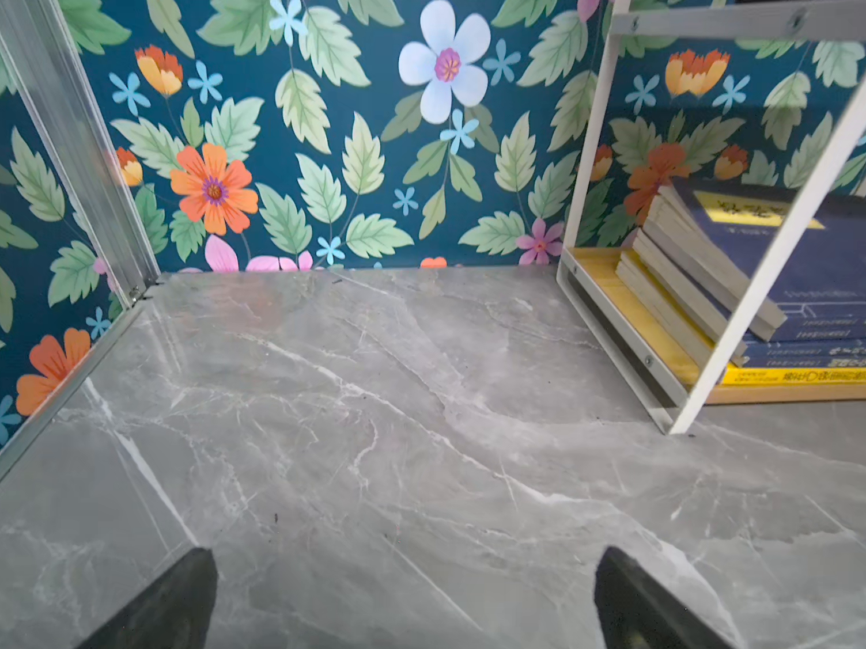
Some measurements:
the thin navy book at (858, 296) lateral side vs the fingertips: Right.
Own-frame vertical end effector shift toward the thin navy book at (858, 296): Up.
the thin navy book at (858, 296) camera depth: 219 millimetres.
